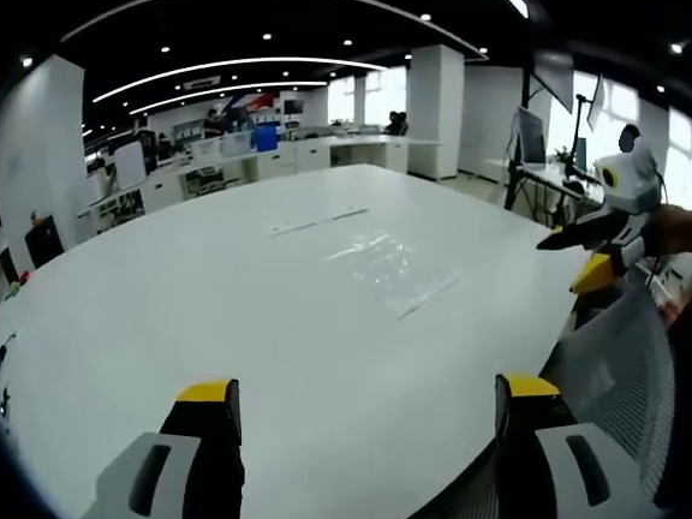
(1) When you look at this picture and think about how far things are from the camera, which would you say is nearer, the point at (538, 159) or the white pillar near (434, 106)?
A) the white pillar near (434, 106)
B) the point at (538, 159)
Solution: B) the point at (538, 159)
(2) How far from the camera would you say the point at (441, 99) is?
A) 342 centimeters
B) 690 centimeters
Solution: A) 342 centimeters
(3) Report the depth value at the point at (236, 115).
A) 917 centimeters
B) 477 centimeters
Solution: B) 477 centimeters
